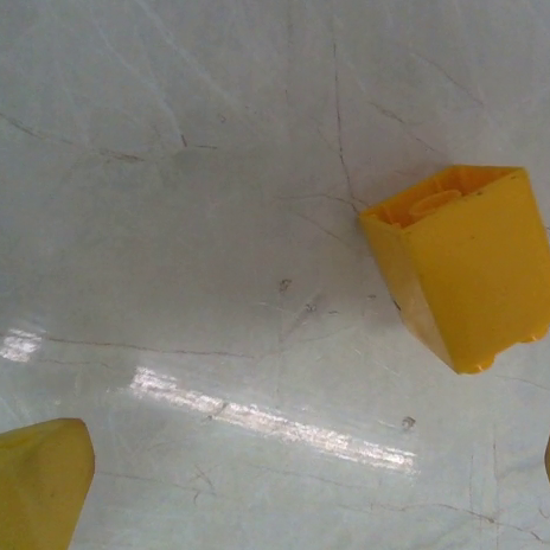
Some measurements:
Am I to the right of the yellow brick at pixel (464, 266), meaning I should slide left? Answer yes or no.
No.
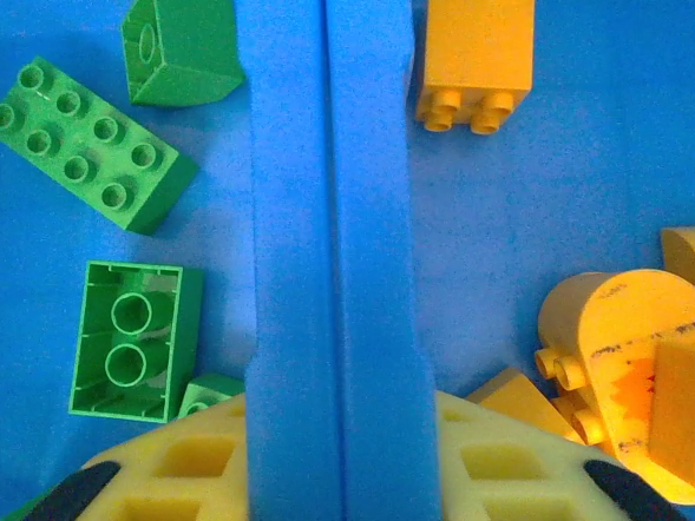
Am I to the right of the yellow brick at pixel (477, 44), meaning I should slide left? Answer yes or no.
No.
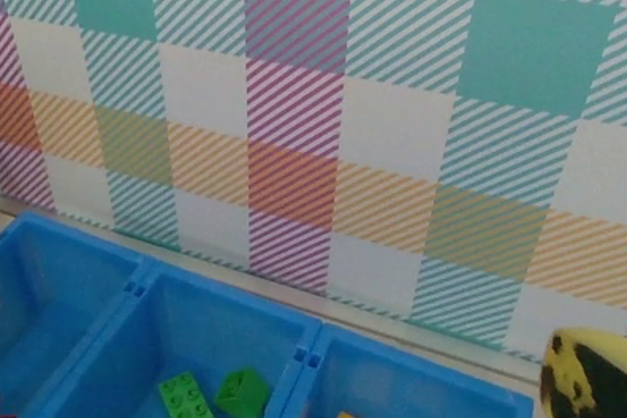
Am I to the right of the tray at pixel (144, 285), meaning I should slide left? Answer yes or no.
Yes.
